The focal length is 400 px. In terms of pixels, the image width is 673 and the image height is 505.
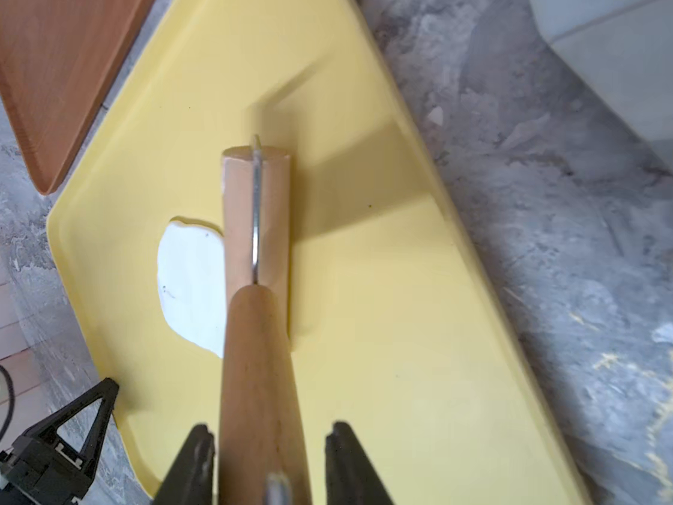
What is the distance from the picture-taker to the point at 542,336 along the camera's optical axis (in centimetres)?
15.0

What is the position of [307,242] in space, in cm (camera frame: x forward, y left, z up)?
(19.4, 1.6, 0.5)

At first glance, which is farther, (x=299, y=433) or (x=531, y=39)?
(x=531, y=39)

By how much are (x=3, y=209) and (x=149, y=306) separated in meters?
0.393

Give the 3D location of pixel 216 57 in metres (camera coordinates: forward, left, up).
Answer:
(0.193, 0.062, 0.094)

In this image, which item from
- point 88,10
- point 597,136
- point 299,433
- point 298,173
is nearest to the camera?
point 299,433

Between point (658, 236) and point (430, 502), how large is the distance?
5.38 inches

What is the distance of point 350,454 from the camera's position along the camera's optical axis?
0.245 ft

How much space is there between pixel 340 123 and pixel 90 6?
0.217m

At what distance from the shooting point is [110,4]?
23.1 cm

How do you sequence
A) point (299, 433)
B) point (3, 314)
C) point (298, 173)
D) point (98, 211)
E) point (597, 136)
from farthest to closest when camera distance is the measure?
1. point (3, 314)
2. point (98, 211)
3. point (298, 173)
4. point (597, 136)
5. point (299, 433)

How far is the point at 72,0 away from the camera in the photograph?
25.6 centimetres

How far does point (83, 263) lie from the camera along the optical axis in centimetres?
37.0

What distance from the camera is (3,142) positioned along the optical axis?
43.6 cm

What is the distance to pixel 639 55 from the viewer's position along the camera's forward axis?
116 mm

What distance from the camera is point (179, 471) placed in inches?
2.71

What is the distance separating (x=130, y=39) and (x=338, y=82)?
0.156 m

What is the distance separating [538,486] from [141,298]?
0.279m

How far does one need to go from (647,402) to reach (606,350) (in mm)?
16

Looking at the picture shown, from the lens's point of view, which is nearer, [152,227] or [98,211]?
[152,227]

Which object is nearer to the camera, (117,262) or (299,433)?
(299,433)

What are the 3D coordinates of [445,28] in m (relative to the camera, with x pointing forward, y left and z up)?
(0.136, -0.035, 0.070)

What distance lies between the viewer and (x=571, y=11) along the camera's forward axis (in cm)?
12.0
